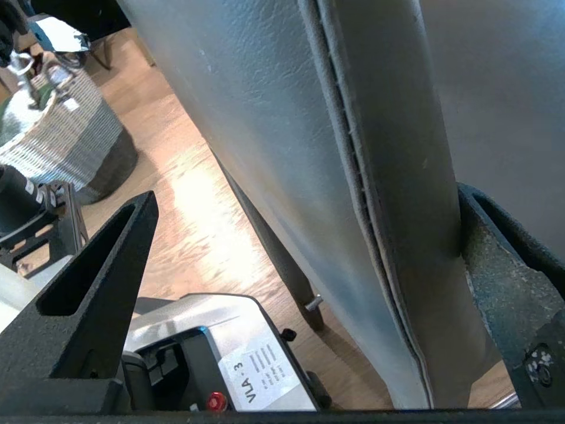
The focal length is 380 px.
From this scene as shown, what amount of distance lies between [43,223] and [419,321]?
51.4cm

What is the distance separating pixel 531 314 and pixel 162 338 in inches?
21.32

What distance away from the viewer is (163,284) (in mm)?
1039

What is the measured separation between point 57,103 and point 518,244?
1.32 m

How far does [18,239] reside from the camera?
1.549 ft

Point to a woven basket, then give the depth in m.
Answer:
(63, 135), 1.152 m

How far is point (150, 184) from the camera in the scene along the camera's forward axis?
137.2 cm

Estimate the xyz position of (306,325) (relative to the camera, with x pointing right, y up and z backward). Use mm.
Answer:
(52, -249, -831)

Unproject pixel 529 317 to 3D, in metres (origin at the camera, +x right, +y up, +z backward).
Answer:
(0.052, -0.022, -0.080)

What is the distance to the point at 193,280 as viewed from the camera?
101.5 cm

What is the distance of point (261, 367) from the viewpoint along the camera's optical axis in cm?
51.7

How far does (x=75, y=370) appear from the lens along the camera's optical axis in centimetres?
6.9

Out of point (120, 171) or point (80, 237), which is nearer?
point (80, 237)

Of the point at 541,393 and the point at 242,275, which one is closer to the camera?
the point at 541,393

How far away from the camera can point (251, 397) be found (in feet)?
1.62

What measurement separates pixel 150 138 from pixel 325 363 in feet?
3.98

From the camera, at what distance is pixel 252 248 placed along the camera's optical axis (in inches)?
40.13
